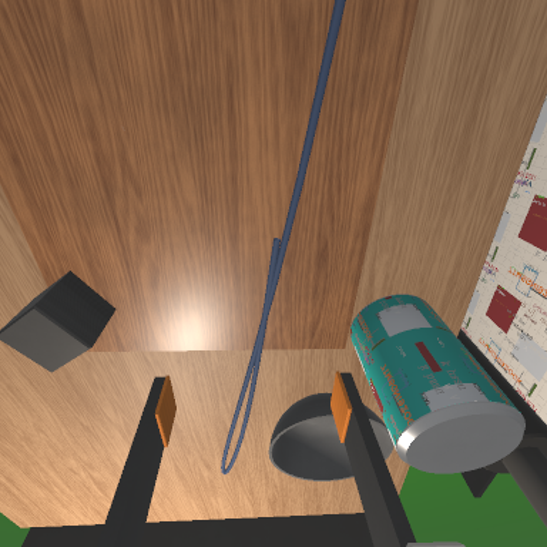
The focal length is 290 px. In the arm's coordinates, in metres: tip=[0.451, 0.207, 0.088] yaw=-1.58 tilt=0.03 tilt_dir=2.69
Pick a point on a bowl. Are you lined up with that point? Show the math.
Bowl: pixel (316, 440)
Spot straight below the gripper: (252, 256)
Error right in the picture ≈ 0.073 m
Error up in the picture ≈ -0.244 m
Picture right, in the arm's axes = (cos(yaw), sin(yaw)) = (cos(-1.58), sin(-1.58)) = (-0.009, -1.000)
Picture up, in the arm's axes = (-sin(yaw), cos(yaw)) = (1.000, -0.009)
Move = error right · picture right + error up · picture up = 0.073 · (-0.009, -1.000) + (-0.244) · (1.000, -0.009) = (-0.245, -0.071) m
Target = tip + move = (0.451, 0.207) + (-0.245, -0.071) = (0.206, 0.136) m
Distance to move = √((-0.245)² + (-0.071)²) = 0.255 m
Lined up (within 0.02 m)? 0.255 ≥ 0.02, so no
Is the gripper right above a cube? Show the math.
Cube: pixel (59, 324)
Spot straight below the gripper: (252, 256)
Error right in the picture ≈ -0.137 m
Error up in the picture ≈ -0.026 m
Picture right, in the arm's axes = (cos(yaw), sin(yaw)) = (cos(-1.58), sin(-1.58)) = (-0.009, -1.000)
Picture up, in the arm's axes = (-sin(yaw), cos(yaw)) = (1.000, -0.009)
Move = error right · picture right + error up · picture up = -0.137 · (-0.009, -1.000) + (-0.026) · (1.000, -0.009) = (-0.025, 0.137) m
Target = tip + move = (0.451, 0.207) + (-0.025, 0.137) = (0.426, 0.344) m
Distance to move = √((-0.025)² + 0.137²) = 0.139 m
Lined up (within 0.02 m)? 0.139 ≥ 0.02, so no
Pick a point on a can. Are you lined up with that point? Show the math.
Can: pixel (432, 389)
Spot straight below the gripper: (252, 256)
Error right in the picture ≈ 0.106 m
Error up in the picture ≈ -0.041 m
Picture right, in the arm's axes = (cos(yaw), sin(yaw)) = (cos(-1.58), sin(-1.58)) = (-0.009, -1.000)
Picture up, in the arm's axes = (-sin(yaw), cos(yaw)) = (1.000, -0.009)
Move = error right · picture right + error up · picture up = 0.106 · (-0.009, -1.000) + (-0.041) · (1.000, -0.009) = (-0.042, -0.106) m
Target = tip + move = (0.451, 0.207) + (-0.042, -0.106) = (0.409, 0.101) m
Distance to move = √((-0.042)² + (-0.106)²) = 0.114 m
Lined up (within 0.02 m)? 0.114 ≥ 0.02, so no
